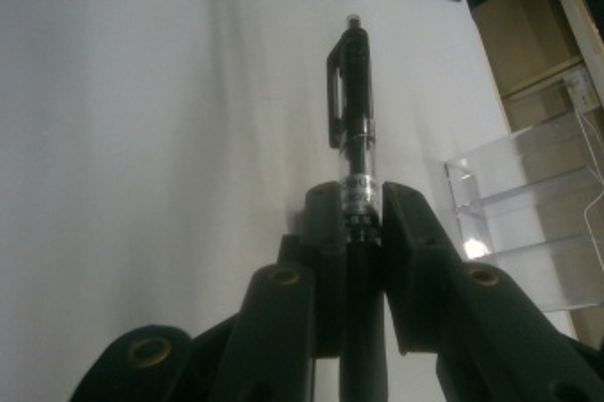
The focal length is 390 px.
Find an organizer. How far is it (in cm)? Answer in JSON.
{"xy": [545, 224], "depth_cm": 25.7}
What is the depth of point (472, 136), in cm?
39.2
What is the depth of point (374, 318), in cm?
8.2
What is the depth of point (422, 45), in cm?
37.1
